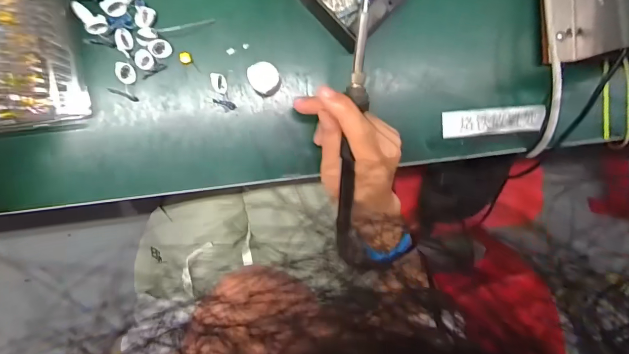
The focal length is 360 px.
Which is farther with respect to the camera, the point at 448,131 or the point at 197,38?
the point at 448,131

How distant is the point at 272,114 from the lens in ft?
1.193

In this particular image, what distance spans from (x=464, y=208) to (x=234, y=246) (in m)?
0.387

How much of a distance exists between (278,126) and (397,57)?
14.4 centimetres

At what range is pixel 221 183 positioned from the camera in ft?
1.183

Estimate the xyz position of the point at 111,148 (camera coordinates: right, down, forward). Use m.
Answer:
(-0.197, -0.028, 0.355)

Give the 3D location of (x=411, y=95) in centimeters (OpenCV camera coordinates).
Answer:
(10.3, -8.6, 38.4)

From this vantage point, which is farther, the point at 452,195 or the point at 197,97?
the point at 452,195

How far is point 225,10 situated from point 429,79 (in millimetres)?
215

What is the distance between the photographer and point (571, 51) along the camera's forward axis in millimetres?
374

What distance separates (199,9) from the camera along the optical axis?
349 millimetres

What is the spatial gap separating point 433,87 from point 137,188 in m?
0.316

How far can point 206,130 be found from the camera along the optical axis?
0.354 m

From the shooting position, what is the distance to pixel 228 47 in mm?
352

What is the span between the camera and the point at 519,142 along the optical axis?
15.43 inches

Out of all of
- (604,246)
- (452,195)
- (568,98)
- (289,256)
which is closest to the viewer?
(568,98)

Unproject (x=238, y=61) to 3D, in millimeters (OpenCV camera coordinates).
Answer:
(-74, -112, 355)

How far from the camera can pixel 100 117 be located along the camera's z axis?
0.352 metres

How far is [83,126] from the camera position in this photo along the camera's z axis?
35.0 cm

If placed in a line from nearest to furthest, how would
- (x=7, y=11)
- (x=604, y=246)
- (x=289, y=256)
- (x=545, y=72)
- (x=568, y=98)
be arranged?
(x=7, y=11) < (x=545, y=72) < (x=568, y=98) < (x=289, y=256) < (x=604, y=246)

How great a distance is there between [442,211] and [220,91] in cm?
46.0

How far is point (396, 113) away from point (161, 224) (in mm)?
449

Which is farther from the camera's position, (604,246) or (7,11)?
(604,246)
